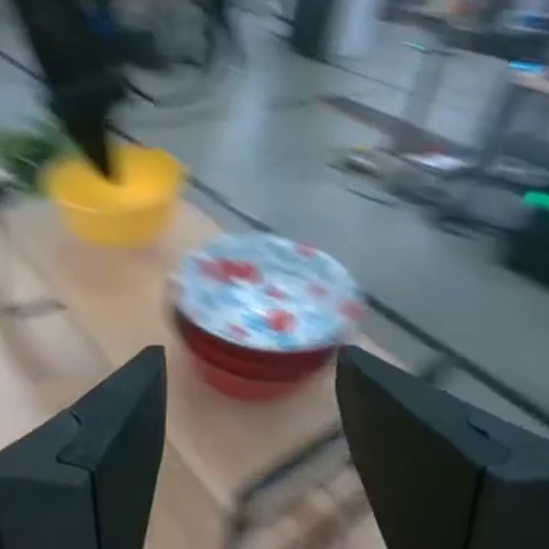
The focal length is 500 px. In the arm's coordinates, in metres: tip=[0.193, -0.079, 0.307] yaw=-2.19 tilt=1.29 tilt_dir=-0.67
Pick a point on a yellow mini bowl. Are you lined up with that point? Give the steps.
Yellow mini bowl: pixel (116, 212)
Spot straight below the gripper: below the picture
Error right in the picture ≈ -0.059 m
Error up in the picture ≈ 0.275 m
Picture right, in the arm's axes = (cos(yaw), sin(yaw)) = (cos(-2.19), sin(-2.19)) = (-0.580, -0.814)
Picture up, in the arm's axes = (-sin(yaw), cos(yaw)) = (0.814, -0.580)
Move = error right * picture right + error up * picture up = -0.059 * (-0.580, -0.814) + 0.275 * (0.814, -0.580) = (0.258, -0.111) m
Target = tip + move = (0.193, -0.079) + (0.258, -0.111) = (0.451, -0.190) m
Distance to move = sqrt(0.258^2 + (-0.111)^2) = 0.281 m
Lined up (within 0.02 m)? 0.281 >= 0.02, so no
